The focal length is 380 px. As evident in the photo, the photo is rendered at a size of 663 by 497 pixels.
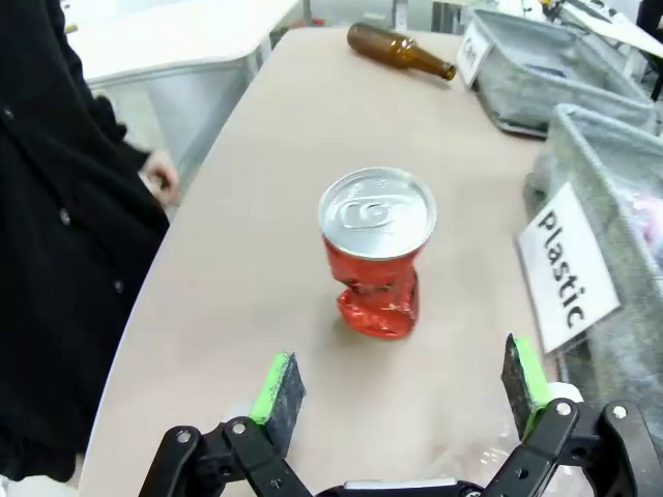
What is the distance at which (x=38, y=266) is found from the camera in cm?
23.6

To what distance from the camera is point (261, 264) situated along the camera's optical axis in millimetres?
300

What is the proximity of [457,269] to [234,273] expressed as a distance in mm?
178

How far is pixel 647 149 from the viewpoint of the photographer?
11.20 inches

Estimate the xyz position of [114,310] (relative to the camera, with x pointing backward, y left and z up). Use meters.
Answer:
(-0.312, 0.205, -0.053)

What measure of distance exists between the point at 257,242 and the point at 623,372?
0.285 m

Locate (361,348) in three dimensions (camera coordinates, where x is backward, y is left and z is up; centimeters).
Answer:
(-25.1, -2.0, -6.4)

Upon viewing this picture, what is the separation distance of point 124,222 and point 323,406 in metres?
0.251

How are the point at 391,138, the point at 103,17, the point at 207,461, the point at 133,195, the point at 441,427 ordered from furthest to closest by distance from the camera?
the point at 103,17 → the point at 391,138 → the point at 133,195 → the point at 441,427 → the point at 207,461

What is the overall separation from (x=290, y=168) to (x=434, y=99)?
0.743 feet

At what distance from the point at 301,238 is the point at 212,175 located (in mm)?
135

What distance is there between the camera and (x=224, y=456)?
86 mm

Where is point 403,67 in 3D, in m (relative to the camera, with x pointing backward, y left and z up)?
(-0.503, -0.107, 0.276)

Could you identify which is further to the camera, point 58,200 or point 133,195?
point 133,195

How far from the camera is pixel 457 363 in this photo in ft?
0.785

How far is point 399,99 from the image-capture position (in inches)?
17.94

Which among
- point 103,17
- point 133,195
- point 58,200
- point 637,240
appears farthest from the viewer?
point 103,17

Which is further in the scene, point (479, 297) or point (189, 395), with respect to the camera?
point (479, 297)

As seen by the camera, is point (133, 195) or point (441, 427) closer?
point (441, 427)

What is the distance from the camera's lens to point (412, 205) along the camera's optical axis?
164 mm

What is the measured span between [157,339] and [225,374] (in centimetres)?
6.4

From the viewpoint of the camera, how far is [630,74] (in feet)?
4.119

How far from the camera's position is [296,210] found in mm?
336
